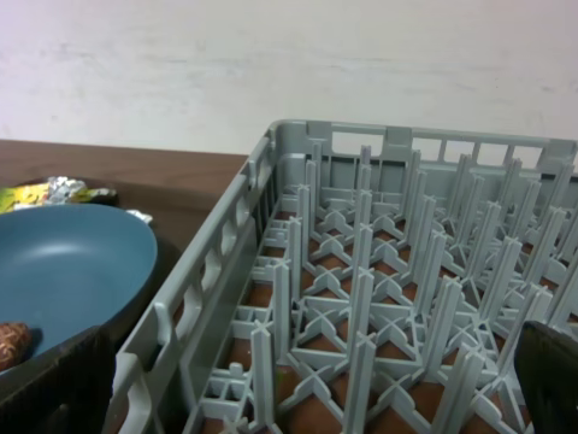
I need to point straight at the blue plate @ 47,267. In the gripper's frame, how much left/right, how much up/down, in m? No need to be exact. left: 0.25 m and down: 0.12 m
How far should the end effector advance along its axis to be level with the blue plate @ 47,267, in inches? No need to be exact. 9 in
